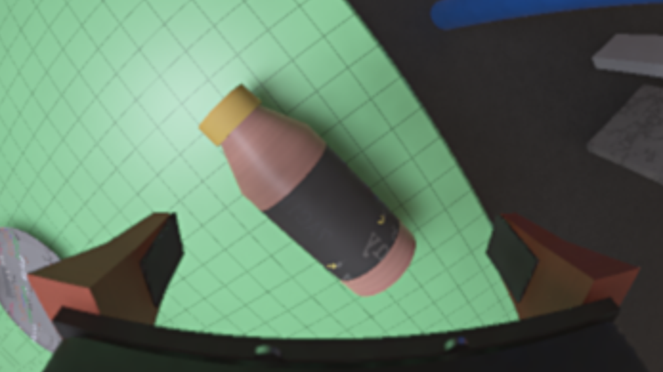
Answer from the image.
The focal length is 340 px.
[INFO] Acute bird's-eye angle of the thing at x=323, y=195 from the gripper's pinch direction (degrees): 45
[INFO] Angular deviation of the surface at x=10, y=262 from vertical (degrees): 90
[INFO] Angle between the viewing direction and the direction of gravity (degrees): 21
